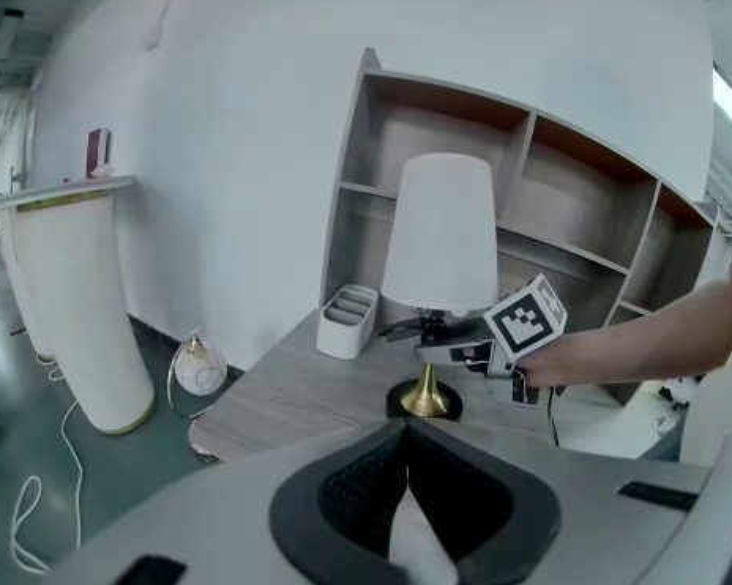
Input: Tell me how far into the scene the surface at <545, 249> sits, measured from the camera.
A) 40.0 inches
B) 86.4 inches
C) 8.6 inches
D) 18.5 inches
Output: D
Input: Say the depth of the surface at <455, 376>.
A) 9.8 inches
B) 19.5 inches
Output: B
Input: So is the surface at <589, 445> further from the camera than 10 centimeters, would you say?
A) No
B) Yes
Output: B
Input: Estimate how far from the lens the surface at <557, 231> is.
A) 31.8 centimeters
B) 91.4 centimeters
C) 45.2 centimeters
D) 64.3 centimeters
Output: C
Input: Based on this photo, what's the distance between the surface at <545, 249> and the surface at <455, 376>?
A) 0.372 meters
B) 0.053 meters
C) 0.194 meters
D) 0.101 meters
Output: A
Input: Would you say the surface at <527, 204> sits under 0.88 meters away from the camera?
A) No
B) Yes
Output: B
